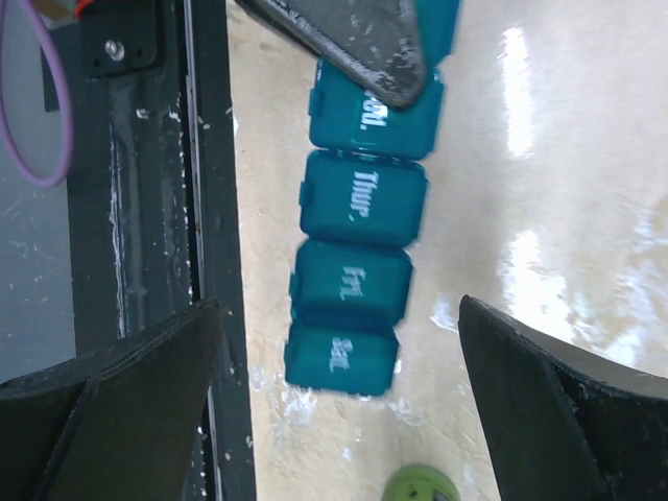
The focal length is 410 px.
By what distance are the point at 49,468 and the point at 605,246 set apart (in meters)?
0.260

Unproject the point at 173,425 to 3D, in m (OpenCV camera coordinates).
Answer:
(-0.045, 0.045, 0.108)

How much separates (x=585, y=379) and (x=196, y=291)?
279 mm

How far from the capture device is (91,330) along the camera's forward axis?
0.326 m

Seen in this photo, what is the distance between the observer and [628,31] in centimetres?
22.5

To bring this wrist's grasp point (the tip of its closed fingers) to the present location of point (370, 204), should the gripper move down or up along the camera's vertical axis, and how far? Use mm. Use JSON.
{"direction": "up", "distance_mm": 35}

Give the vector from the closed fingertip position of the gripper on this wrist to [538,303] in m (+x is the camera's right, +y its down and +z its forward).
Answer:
(0.117, 0.009, 0.092)

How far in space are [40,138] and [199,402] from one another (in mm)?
327

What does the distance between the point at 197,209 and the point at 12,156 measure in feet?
0.587

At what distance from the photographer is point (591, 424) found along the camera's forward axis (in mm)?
71

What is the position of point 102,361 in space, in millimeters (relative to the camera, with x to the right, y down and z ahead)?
(-51, 22, 86)

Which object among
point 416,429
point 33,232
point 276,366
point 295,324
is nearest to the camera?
point 295,324

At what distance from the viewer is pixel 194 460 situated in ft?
1.004

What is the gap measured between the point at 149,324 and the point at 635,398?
0.319 m

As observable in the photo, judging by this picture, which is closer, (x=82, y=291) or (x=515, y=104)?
(x=515, y=104)

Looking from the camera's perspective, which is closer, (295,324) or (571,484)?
(571,484)

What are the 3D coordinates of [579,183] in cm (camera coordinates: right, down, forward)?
(13.6, -4.2, 23.4)

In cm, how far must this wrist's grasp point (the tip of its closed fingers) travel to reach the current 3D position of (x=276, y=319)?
15.0

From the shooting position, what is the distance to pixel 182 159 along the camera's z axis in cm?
30.5

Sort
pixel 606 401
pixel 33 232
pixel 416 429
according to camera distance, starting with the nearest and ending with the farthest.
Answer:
pixel 606 401, pixel 416 429, pixel 33 232

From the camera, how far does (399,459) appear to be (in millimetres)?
267

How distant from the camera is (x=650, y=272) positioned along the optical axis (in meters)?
0.225

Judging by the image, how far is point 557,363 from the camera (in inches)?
3.38

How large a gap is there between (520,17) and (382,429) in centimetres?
26.9

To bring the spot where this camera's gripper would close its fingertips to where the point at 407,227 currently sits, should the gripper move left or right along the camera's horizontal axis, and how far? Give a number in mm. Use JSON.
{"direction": "right", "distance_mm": 23}

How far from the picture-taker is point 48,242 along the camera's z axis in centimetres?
33.6

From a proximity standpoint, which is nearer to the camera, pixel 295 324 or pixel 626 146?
pixel 295 324
